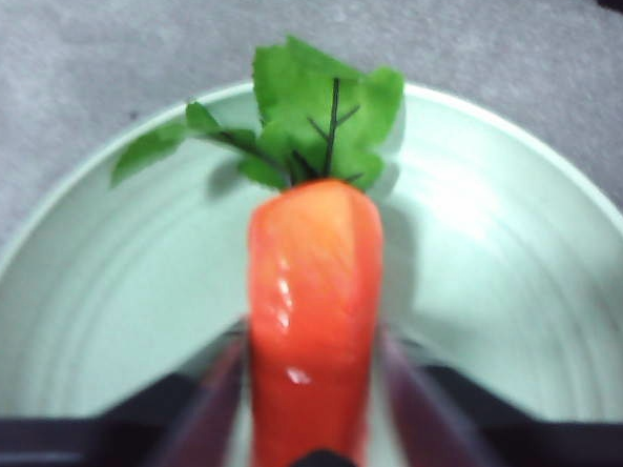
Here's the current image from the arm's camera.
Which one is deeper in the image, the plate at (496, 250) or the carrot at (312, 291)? The plate.
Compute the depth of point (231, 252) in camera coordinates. 165 mm.
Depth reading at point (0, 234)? 183 mm.
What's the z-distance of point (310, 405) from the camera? 111 mm.
